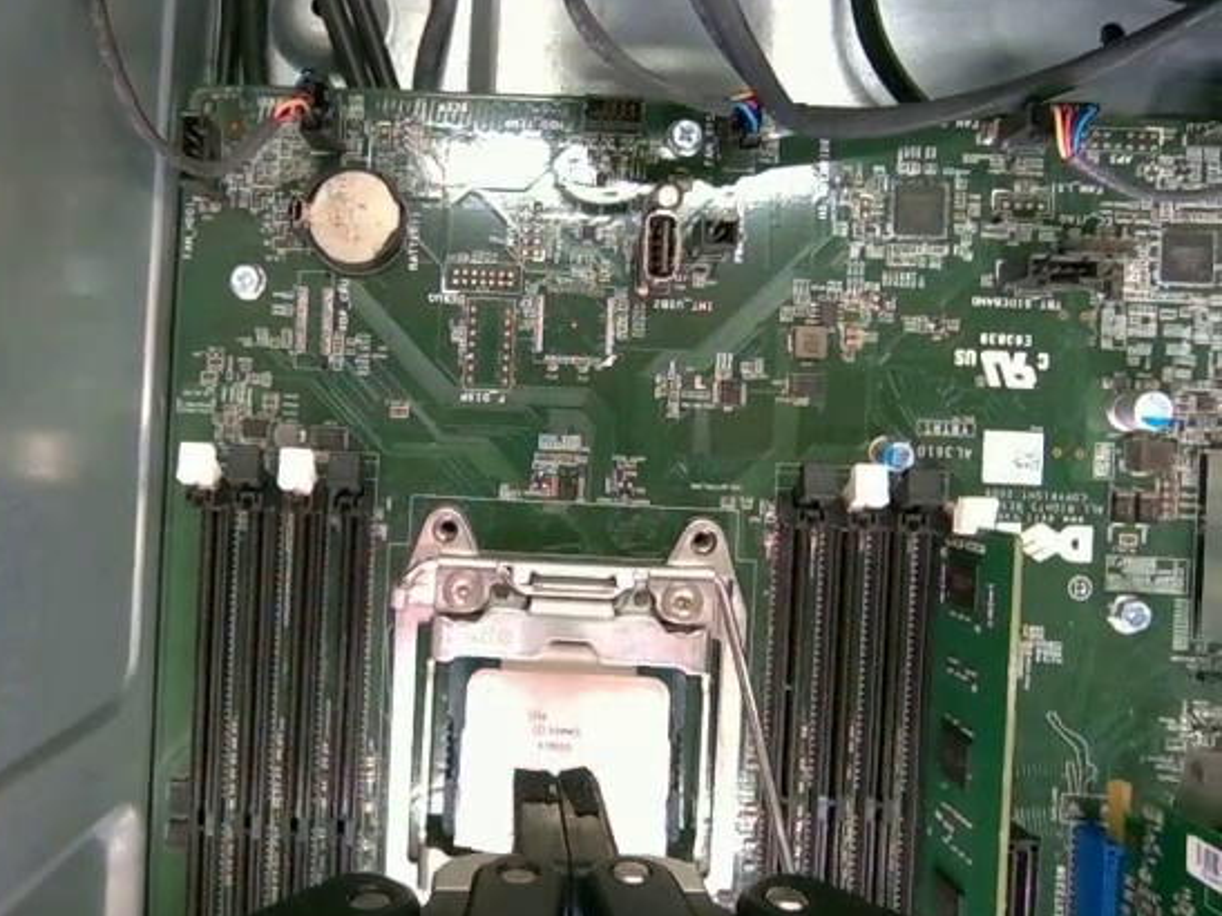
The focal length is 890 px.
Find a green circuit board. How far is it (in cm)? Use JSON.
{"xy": [937, 296], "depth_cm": 19.1}
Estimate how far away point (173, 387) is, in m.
0.196
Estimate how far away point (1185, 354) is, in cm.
19.0
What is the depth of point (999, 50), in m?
0.205
